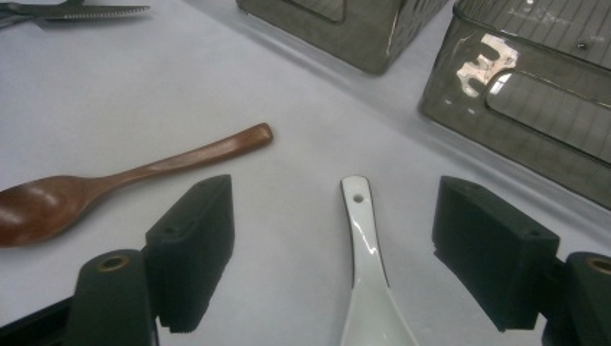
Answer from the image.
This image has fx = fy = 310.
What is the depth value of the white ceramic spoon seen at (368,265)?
16.4 cm.
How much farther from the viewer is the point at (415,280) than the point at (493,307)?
9.4 cm.
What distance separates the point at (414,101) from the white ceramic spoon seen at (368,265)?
12.5 cm.
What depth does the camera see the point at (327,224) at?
18.6 cm.
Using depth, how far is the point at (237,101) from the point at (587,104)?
20.2 cm.
